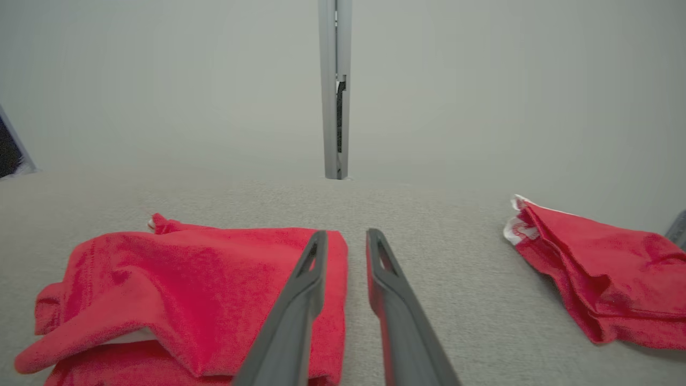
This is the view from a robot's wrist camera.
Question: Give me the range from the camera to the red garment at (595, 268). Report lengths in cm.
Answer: 20.8 centimetres

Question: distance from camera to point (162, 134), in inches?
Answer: 26.2 inches

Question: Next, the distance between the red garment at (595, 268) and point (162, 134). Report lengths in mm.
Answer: 841 millimetres

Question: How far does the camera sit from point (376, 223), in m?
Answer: 0.332 metres

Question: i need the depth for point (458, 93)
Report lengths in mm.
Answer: 550 millimetres

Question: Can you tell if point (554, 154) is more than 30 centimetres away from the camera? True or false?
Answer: true

